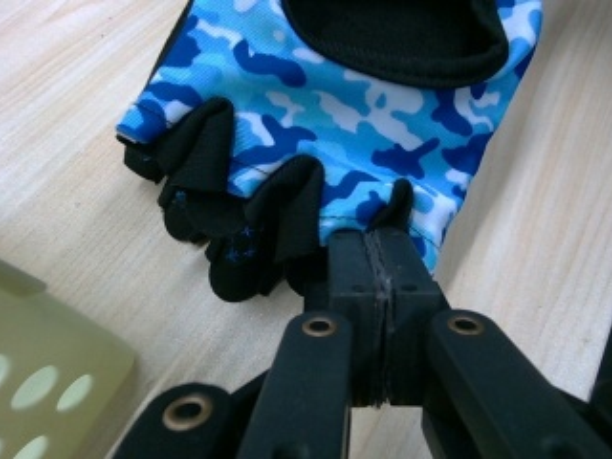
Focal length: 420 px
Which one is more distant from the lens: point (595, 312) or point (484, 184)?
point (484, 184)
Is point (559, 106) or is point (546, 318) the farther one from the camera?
point (559, 106)
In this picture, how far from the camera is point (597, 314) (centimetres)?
12.1 centimeters
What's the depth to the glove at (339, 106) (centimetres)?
11.4 centimeters
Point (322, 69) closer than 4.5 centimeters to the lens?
no
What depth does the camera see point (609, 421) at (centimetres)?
5.1 centimeters
